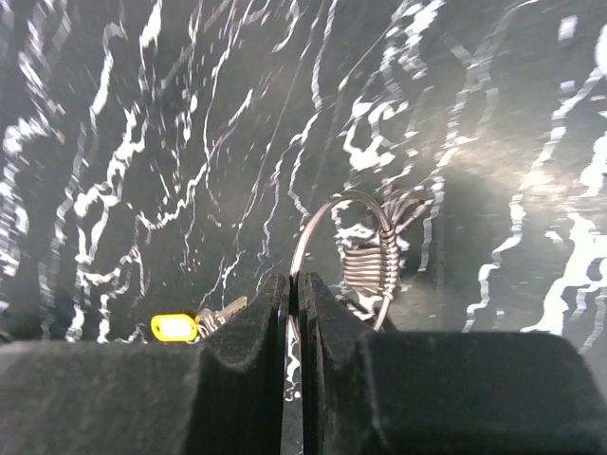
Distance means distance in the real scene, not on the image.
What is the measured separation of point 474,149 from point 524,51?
53mm

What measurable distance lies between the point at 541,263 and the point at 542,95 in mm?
87

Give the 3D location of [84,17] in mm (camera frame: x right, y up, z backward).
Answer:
(-179, 174, -301)

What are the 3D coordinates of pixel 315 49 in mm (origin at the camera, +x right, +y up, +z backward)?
(7, 113, -231)

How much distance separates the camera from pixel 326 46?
0.750 ft

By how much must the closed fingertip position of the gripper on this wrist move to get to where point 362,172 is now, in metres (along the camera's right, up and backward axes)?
(0.044, 0.052, -0.080)

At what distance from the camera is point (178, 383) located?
0.107 ft

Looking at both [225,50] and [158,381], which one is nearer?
[158,381]

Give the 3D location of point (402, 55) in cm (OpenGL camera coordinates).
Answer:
(5.6, 10.1, -21.3)

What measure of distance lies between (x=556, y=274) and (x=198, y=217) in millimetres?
231

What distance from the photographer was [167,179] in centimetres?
28.7

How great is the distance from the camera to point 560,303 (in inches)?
7.76

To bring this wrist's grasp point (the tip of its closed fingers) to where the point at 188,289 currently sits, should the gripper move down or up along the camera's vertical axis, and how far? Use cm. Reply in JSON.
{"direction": "down", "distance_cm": 2.9}

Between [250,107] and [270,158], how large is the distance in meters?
0.038

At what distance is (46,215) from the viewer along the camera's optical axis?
1.138 feet

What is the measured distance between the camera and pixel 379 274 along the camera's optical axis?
21.9cm

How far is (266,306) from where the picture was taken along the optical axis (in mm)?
102

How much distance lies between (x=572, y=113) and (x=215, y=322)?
25.8 cm

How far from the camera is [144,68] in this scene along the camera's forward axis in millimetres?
283

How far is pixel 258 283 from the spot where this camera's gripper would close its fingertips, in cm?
12.2

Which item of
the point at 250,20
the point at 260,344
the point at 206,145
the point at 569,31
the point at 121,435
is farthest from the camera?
the point at 206,145

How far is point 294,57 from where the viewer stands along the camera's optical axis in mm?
237

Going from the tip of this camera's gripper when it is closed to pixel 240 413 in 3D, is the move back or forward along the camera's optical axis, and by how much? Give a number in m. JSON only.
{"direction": "back", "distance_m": 0.095}

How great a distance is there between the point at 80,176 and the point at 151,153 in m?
0.085

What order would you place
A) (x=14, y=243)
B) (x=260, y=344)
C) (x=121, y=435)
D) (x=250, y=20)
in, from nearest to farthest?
(x=121, y=435), (x=260, y=344), (x=250, y=20), (x=14, y=243)

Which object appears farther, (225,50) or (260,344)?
(225,50)
